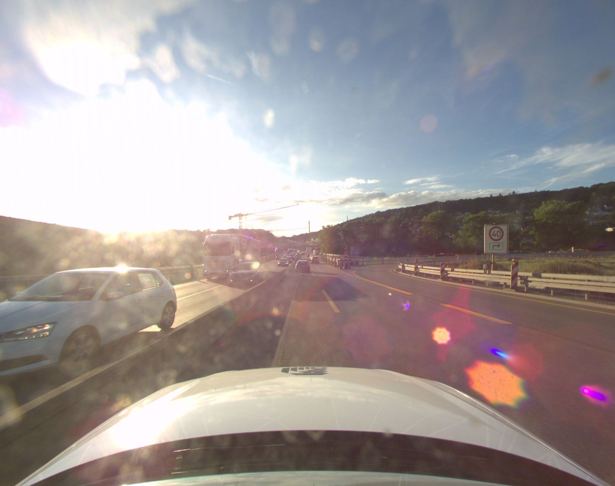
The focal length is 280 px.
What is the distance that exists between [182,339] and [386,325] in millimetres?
4538

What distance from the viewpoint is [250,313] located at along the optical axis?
8179 mm

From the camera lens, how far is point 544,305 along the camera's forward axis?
361 inches

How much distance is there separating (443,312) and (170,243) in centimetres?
4700

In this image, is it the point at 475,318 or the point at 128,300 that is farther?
the point at 475,318

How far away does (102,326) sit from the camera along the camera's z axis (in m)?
4.31

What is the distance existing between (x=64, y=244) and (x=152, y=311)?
23.0m

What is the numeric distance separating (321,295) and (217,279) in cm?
1493

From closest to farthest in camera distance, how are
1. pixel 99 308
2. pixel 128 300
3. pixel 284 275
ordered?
pixel 99 308 < pixel 128 300 < pixel 284 275

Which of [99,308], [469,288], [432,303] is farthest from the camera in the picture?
[469,288]

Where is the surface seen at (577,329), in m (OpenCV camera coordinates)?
(5.77, 1.83, 6.04)

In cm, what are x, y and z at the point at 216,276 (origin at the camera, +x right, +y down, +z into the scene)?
(-769, 277, 2328)

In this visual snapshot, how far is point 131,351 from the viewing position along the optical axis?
9.32 feet

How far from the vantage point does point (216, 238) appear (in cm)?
2417

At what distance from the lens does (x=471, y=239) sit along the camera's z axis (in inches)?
629

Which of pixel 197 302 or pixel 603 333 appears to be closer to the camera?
pixel 603 333

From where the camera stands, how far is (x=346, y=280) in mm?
21350

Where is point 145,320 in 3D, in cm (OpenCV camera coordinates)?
(-331, 156, 552)

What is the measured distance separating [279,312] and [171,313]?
299 cm

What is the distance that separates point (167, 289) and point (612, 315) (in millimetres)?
11458

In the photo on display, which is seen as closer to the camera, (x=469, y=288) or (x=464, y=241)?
(x=469, y=288)

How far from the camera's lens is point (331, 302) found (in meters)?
10.4

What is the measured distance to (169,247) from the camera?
4246cm
